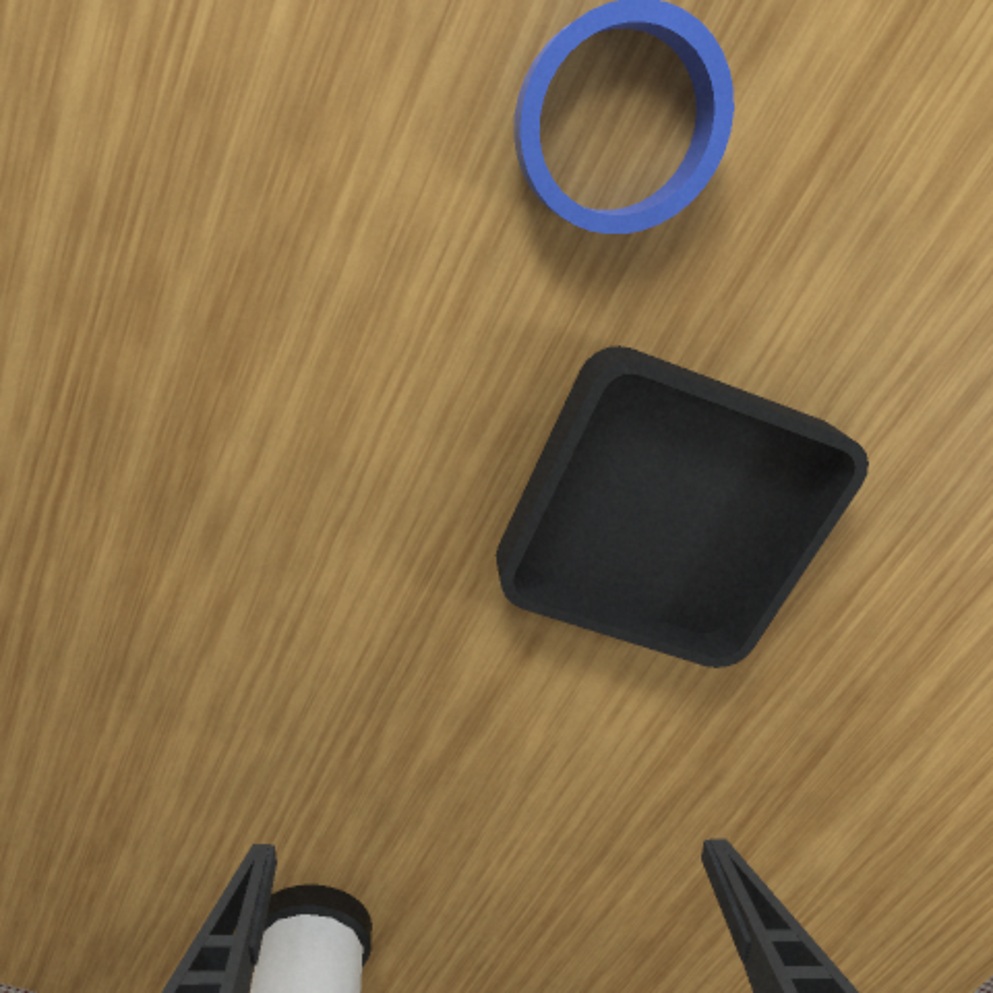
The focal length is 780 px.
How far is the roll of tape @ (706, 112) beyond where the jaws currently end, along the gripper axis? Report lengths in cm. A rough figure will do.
29 centimeters
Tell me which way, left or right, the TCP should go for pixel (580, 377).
right
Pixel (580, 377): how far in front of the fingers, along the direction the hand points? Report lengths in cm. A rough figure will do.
30 centimeters
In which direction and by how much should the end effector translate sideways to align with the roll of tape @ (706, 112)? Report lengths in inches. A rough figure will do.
5 inches right
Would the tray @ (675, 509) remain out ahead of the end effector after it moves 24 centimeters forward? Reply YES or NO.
YES
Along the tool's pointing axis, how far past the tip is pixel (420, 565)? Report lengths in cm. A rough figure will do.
31 centimeters
